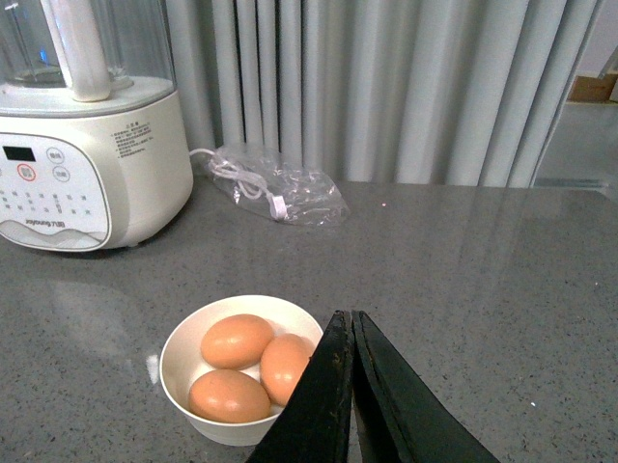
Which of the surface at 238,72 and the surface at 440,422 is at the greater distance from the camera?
the surface at 238,72

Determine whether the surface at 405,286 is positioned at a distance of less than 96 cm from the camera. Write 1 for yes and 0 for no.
1

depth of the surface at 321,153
65.8 cm

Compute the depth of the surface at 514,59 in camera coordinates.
56.0 cm

